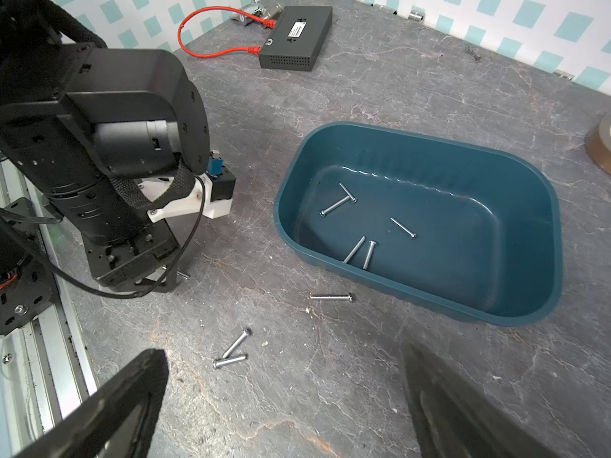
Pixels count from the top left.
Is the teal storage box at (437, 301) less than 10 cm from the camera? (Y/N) N
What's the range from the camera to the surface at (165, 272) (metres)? Roughly 0.241 m
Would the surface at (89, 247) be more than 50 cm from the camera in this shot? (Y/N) N
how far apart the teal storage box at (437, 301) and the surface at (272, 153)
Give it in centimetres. Roughly 28.1 cm
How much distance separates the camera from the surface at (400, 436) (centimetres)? Roughly 23.5 cm
